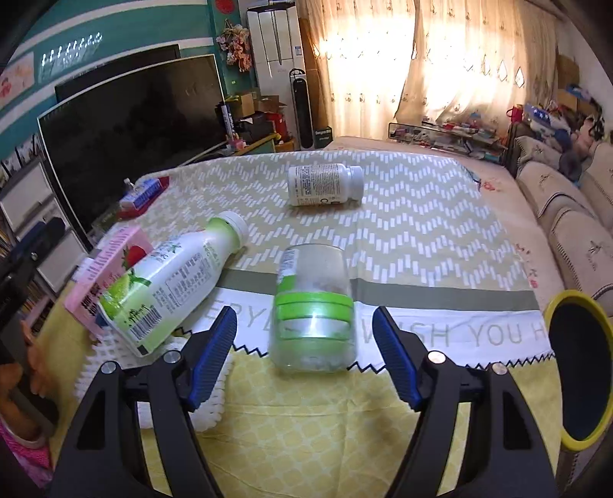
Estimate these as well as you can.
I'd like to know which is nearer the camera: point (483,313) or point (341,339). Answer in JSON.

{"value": "point (341,339)"}

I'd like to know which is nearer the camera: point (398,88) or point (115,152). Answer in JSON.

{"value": "point (115,152)"}

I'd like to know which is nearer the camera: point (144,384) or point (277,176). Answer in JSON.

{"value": "point (144,384)"}

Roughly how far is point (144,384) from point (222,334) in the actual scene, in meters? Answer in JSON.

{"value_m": 0.042}

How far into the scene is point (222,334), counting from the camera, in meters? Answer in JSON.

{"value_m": 0.095}

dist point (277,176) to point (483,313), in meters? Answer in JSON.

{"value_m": 0.309}

